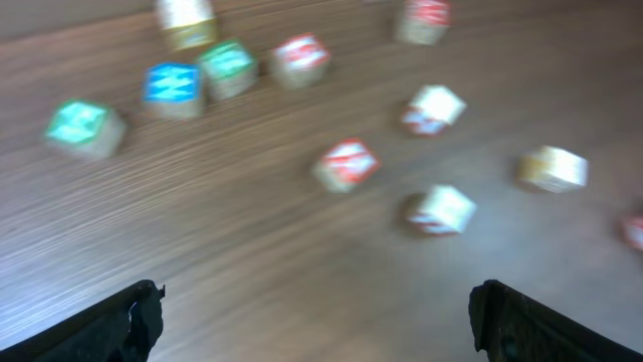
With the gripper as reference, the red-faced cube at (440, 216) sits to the right.
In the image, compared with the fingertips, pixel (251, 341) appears lower.
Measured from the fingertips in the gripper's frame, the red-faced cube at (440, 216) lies 3.7 inches to the right, 2.6 inches down and 5.9 inches forward.
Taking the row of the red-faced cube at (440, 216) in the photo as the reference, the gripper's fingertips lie below it.
